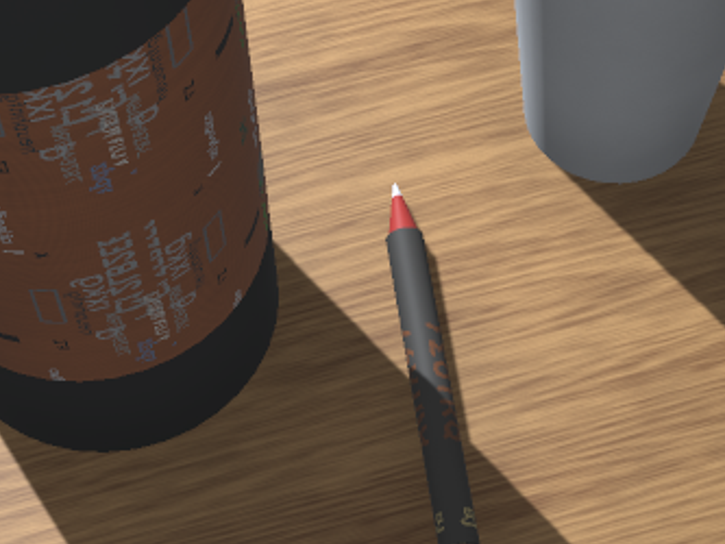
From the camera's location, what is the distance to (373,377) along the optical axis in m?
0.49

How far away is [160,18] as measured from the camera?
1.147 ft

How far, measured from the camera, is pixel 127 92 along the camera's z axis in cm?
35.8

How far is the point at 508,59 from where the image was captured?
21.21 inches

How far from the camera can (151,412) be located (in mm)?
465

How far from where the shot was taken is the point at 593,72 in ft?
1.53

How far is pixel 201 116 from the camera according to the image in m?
0.39

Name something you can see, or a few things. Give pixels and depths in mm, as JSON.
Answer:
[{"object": "cup", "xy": [632, 9], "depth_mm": 438}, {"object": "pen", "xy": [434, 408], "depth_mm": 473}]

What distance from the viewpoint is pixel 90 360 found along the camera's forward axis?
437mm
